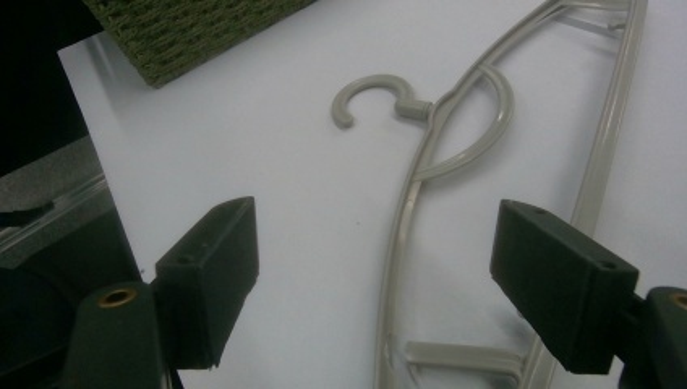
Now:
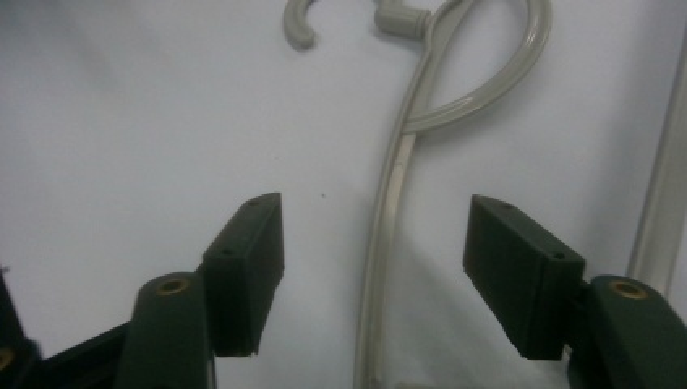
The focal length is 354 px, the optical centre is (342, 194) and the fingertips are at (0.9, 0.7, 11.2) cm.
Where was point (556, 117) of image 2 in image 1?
[521, 170]
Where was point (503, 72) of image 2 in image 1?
[483, 137]
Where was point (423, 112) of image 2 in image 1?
[427, 167]
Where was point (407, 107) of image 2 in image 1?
[415, 164]
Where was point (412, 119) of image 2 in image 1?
[419, 171]
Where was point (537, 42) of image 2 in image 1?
[504, 119]
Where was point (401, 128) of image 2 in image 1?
[410, 178]
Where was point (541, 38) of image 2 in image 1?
[507, 116]
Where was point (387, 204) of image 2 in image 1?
[401, 227]
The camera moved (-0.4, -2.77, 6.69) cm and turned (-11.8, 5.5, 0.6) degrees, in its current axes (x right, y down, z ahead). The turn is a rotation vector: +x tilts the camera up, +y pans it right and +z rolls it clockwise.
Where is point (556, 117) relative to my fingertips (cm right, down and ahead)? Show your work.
Match in image 1: (521, 170)
Lens distortion: small
With the camera's turn undone = (521, 170) rotated by (11.8, -5.5, -0.6) degrees = (485, 96)
Shift in x = 485 - 556 = -71 px
Pixels from centre = 485 - 342 = 143 px
Depth = (focal length · move right - pixels from centre · move ahead) / shift = (354 · (-0.4) - 143 · 6.69) / (-71) = (-141.6 - 956.67) / (-71) = -1098.27 / (-71) = 15.5 cm
Right of the camera = (x - centre x) · depth / focal length = (556 - 342) · 15.5 / 354 = 9.4 cm
Down from the camera = (y - centre y) · depth / focal length = (117 - 194) · 15.5 / 354 = -3.4 cm
From the fingertips = (right, down, depth) - fingertips = (9.4, -3.4, 15.5) - (0.9, 0.7, 11.2) = (8.5, -4.1, 4.3) cm
Between the fingers? no
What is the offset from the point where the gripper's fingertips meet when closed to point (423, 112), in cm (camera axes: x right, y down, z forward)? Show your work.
Match in image 1: (427, 167)
Lens distortion: small
With the camera's turn undone = (427, 167) rotated by (11.8, -5.5, -0.6) degrees = (393, 92)
Shift in x = 393 - 423 = -30 px
Pixels from centre = 393 - 342 = 51 px
Depth = (focal length · move right - pixels from centre · move ahead) / shift = (354 · (-0.4) - 51 · 6.69) / (-30) = (-141.6 - 341.19) / (-30) = -482.79 / (-30) = 16.1 cm
Right of the camera = (x - centre x) · depth / focal length = (423 - 342) · 16.1 / 354 = 3.7 cm
Down from the camera = (y - centre y) · depth / focal length = (112 - 194) · 16.1 / 354 = -3.7 cm
From the fingertips = (right, down, depth) - fingertips = (3.7, -3.7, 16.1) - (0.9, 0.7, 11.2) = (2.8, -4.4, 4.9) cm
Between the fingers? no
